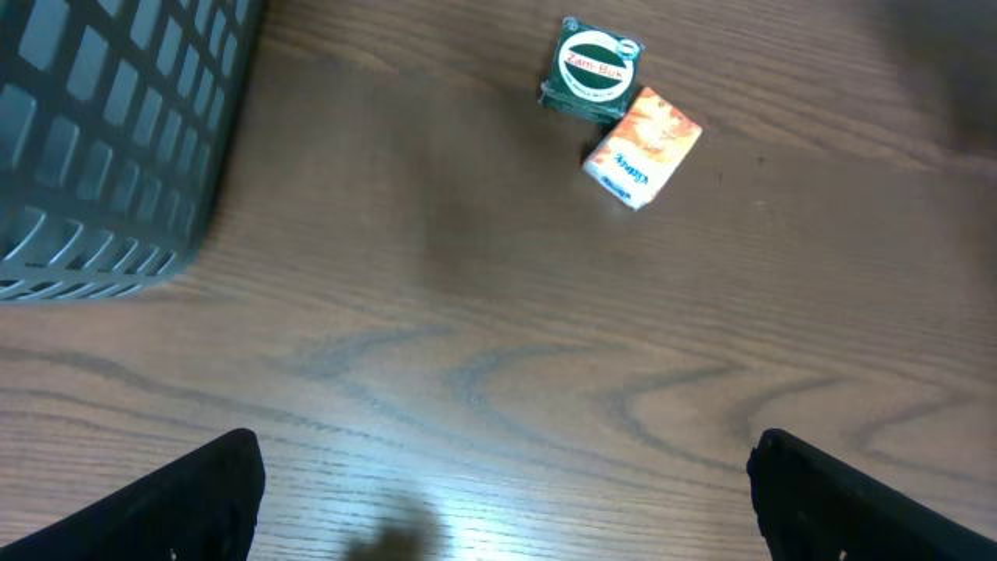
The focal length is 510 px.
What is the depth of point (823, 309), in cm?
38.7
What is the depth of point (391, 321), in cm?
35.2
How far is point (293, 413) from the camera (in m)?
0.34
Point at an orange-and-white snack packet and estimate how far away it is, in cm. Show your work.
Position in the image: (631, 164)
Opposite edges: (610, 191), (675, 110)
Span in the image = √((675 - 610)² + (191 - 110)²) = 104 px
True span ≈ 7.4 cm
Distance from the camera = focal length · true span / span in the image = 510 · 7.4 / 104 = 36.3 cm
